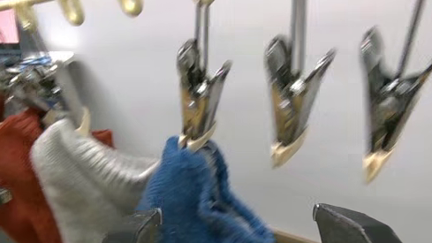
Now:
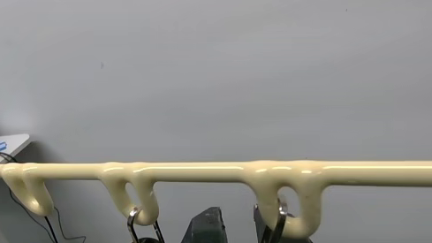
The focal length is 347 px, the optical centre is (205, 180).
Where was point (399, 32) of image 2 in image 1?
out of view
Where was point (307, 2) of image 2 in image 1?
out of view
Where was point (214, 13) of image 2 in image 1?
out of view
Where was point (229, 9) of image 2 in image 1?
out of view
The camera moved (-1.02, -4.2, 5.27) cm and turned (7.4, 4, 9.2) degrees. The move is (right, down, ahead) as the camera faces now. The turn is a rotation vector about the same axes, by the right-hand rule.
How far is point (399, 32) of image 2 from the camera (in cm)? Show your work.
Match in image 1: out of view, so can't triangulate
Estimated depth ~ 55.9 cm
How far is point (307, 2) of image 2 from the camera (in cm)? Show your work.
Match in image 1: out of view, so can't triangulate
Estimated depth ~ 58.0 cm
